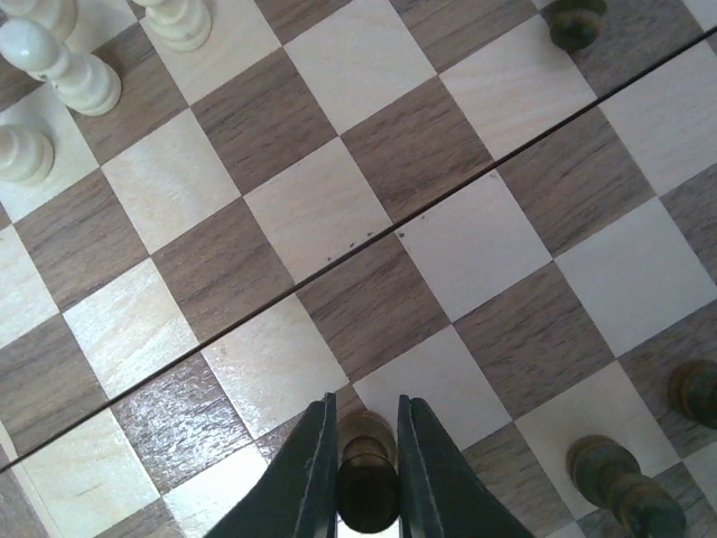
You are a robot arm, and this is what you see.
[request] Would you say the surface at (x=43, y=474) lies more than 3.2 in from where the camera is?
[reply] Yes
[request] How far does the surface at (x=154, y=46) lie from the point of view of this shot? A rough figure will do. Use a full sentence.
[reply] The surface at (x=154, y=46) sits 5 in from the camera.
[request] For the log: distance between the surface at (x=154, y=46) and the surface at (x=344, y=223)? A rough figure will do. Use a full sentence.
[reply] In the real scene, the surface at (x=154, y=46) and the surface at (x=344, y=223) are separated by 3 in, point to point.
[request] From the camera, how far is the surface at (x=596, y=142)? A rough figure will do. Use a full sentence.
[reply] The surface at (x=596, y=142) is at a depth of 4 in.
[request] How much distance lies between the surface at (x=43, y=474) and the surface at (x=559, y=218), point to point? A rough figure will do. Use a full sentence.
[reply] The surface at (x=43, y=474) and the surface at (x=559, y=218) are 6 in apart.
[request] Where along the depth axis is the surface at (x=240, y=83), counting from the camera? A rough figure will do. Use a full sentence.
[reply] The distance from the camera to the surface at (x=240, y=83) comes out to 5 in.
